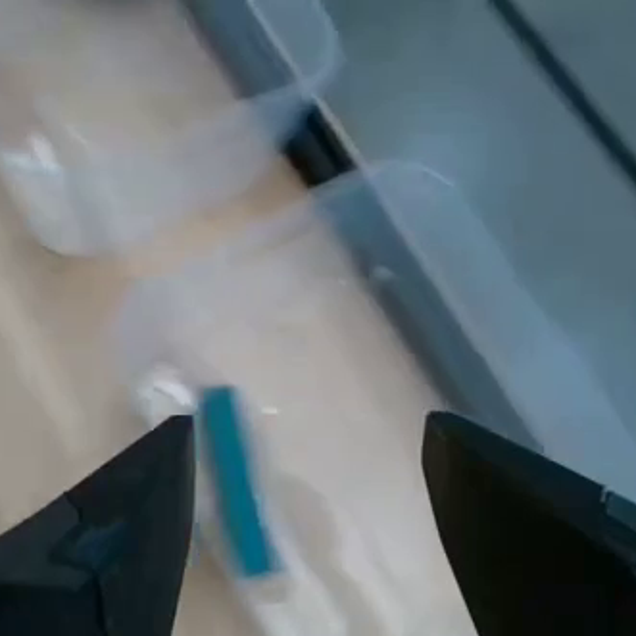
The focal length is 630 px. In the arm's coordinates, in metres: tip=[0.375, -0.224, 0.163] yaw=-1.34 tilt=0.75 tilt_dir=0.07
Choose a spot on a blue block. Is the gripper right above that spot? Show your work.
Blue block: at (237, 494)
Spot straight below the gripper: (222, 528)
Gap right in the image ≈ 0.005 m
Gap up in the image ≈ 0.012 m
Image right, in the arm's axes = (cos(yaw), sin(yaw)) = (cos(-1.34), sin(-1.34)) = (0.229, -0.973)
Image up, in the arm's axes = (-sin(yaw), cos(yaw)) = (0.973, 0.229)
Move = gap right × image right + gap up × image up = 0.005 × (0.229, -0.973) + 0.012 × (0.973, 0.229) = (0.013, -0.002) m
Target = tip + move = (0.375, -0.224) + (0.013, -0.002) = (0.388, -0.226) m
Distance to move = √(0.013² + (-0.002)²) = 0.013 m
Lined up (within 0.02 m)? 0.013 < 0.02, so yes
